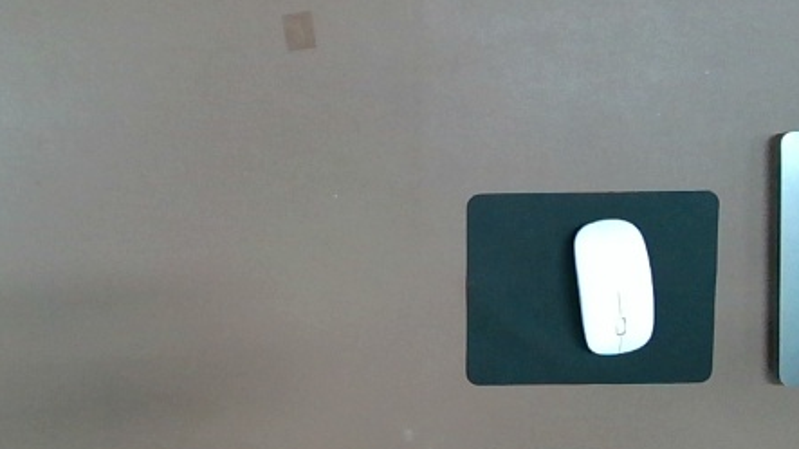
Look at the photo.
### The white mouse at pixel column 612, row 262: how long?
roughly 0.107 metres

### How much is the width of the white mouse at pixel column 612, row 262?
roughly 0.058 metres

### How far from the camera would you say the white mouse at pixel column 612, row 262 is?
roughly 0.560 metres

